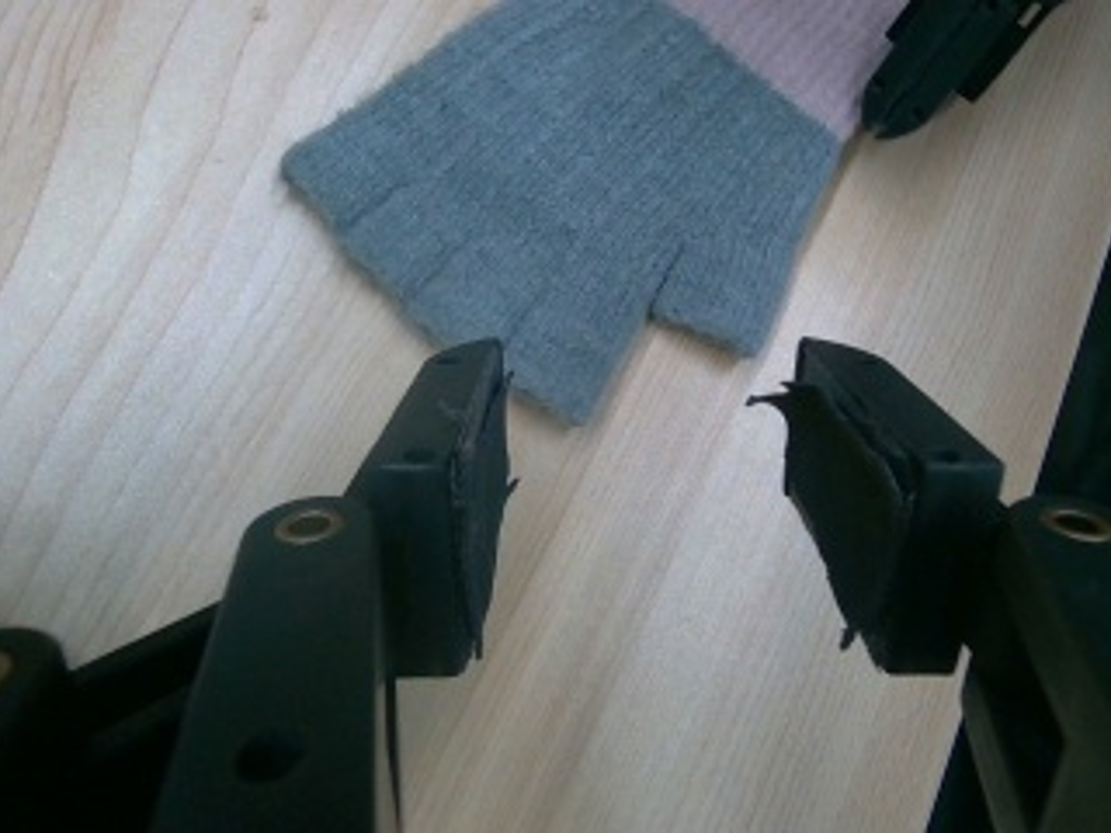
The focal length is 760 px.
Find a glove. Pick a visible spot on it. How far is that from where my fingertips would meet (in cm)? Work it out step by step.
Where the fingertips would meet: pixel (634, 384), depth ≈ 10.8 cm
Glove: pixel (567, 185), depth ≈ 19.2 cm
Forward = object depth - fingertip depth = 19.2 - 10.8 = 8.4 cm
Right of the fingertips ≈ -1.3 cm
Down from the fingertips ≈ -5.4 cm
Total distance = √(forward² + right² + down²) = √(8.4² + (-1.3)² + (-5.4)²) = 10.1 cm
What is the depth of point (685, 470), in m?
0.183
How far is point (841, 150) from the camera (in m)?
0.210
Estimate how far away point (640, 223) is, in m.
0.193
